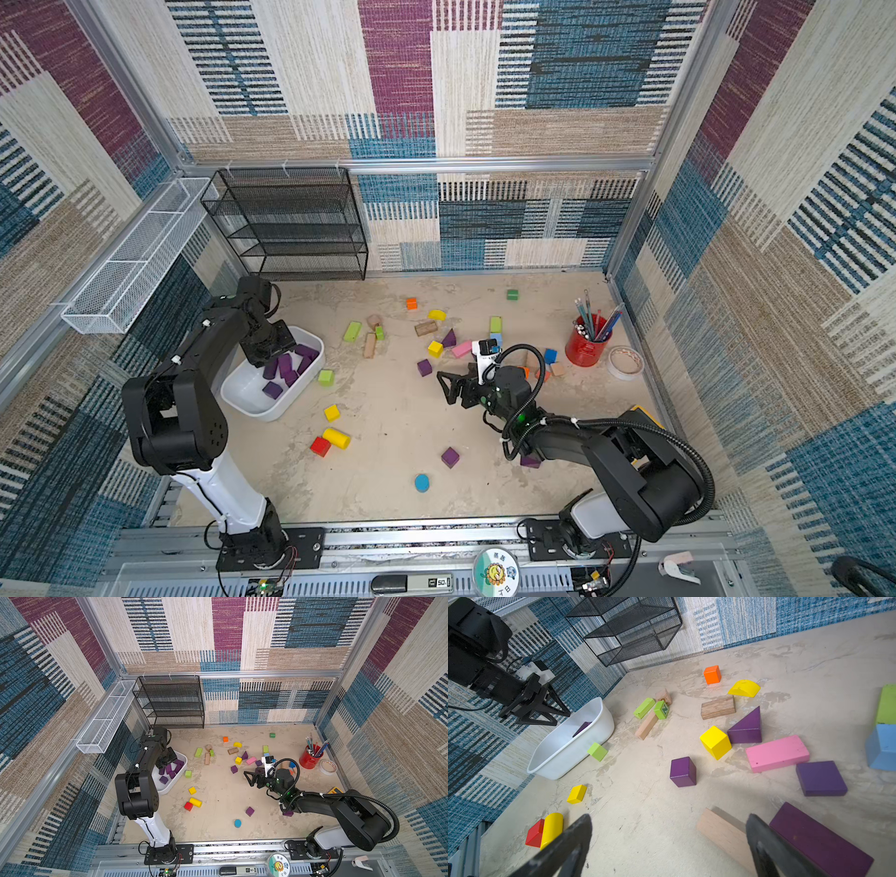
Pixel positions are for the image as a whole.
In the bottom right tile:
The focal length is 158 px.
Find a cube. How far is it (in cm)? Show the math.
Location: (683, 771)
Endpoints: (682, 757), (683, 786)
Span in pixels = sqrt((683 - 682)^2 + (786 - 757)^2) = 29 px
Actual span ≈ 4.1 cm
Depth = focal length * actual span / span in pixels = 158 * 4.1 / 29 = 22.3 cm
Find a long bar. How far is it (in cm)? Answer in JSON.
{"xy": [819, 842], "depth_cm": 13.1}
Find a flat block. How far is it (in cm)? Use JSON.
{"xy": [820, 777], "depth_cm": 15.6}
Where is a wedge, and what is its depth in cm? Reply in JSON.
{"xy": [745, 729], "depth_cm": 21.3}
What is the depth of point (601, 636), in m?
0.606
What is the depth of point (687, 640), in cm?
51.7
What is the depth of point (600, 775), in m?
0.354
